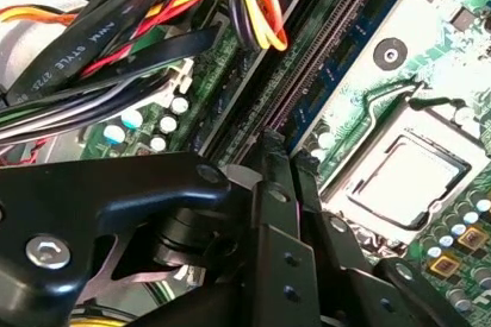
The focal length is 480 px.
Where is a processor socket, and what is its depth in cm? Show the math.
Pixel: (405, 174)
Endpoints: (357, 223), (453, 124)
Span in pixels = √((453 - 357)² + (223 - 124)²) = 138 px
Physical span ≈ 5.4 cm
Depth = focal length × physical span / span in pixels = 480 × 5.4 / 138 = 18.8 cm
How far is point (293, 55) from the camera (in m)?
0.163
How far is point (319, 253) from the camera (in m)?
0.117
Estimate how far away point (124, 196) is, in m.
0.092
